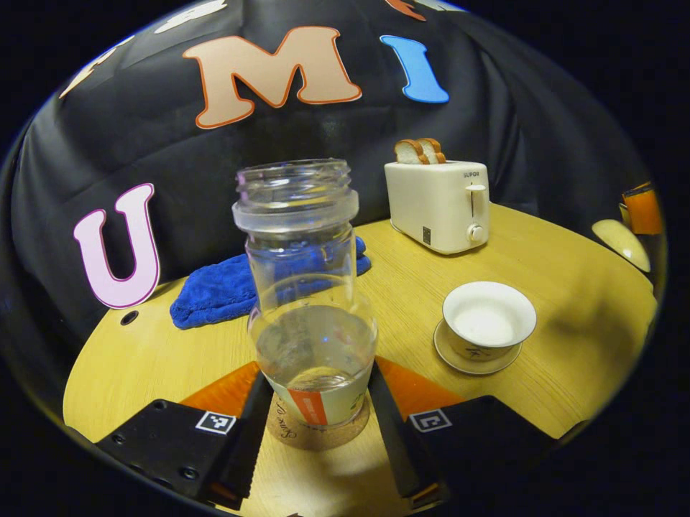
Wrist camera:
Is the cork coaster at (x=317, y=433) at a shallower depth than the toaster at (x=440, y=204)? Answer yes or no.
yes
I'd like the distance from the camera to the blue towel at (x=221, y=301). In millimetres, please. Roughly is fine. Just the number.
294
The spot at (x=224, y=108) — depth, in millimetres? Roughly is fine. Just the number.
308
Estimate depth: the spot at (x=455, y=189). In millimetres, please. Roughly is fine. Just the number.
295
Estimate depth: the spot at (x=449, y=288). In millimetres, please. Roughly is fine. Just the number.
278
